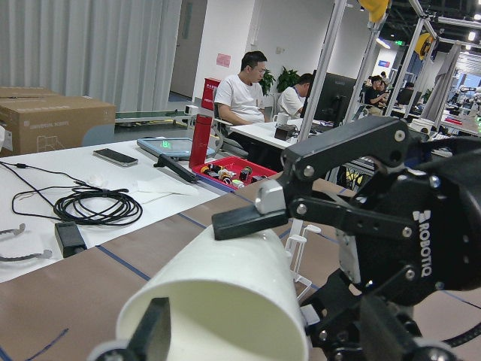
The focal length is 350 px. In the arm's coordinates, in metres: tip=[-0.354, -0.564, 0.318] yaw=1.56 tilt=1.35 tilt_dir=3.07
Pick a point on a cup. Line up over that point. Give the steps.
Cup: pixel (217, 300)
Going straight down, the gripper lands at: (269, 306)
Offset right in the image ~ -0.022 m
Offset up in the image ~ 0.018 m
Image right, in the arm's axes = (cos(yaw), sin(yaw)) = (cos(1.56), sin(1.56)) = (0.011, 1.000)
Image up, in the arm's axes = (-sin(yaw), cos(yaw)) = (-1.000, 0.011)
Move = offset right * image right + offset up * image up = -0.022 * (0.011, 1.000) + 0.018 * (-1.000, 0.011) = (-0.018, -0.022) m
New position = tip + move = (-0.354, -0.564) + (-0.018, -0.022) = (-0.372, -0.586) m
Distance to move = sqrt((-0.018)**2 + (-0.022)**2) = 0.028 m
Lined up before moving (within 0.02 m)? 0.028 >= 0.02, so no
